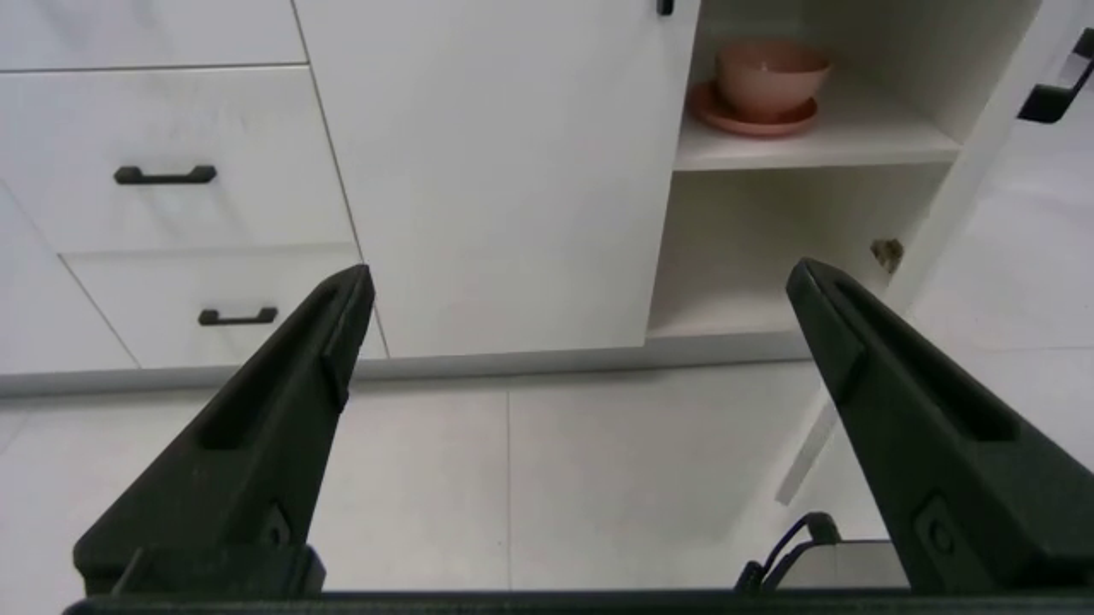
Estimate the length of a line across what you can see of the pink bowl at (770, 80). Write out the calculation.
Actual size ≈ 13.2 cm
Edges: (717, 80), (824, 80)
Size in the image = 824 - 717 = 107 px
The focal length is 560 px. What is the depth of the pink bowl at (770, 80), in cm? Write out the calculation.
Depth = focal length × actual size / size in the image = 560 × 13.2 / 107 = 69.1 cm
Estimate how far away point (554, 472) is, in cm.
82.9
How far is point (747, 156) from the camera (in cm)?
70.1
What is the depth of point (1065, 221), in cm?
132.1
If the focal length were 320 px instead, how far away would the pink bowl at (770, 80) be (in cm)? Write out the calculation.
Depth = focal length × actual size / size in the image = 320 × 13.2 / 107 = 39.5 cm
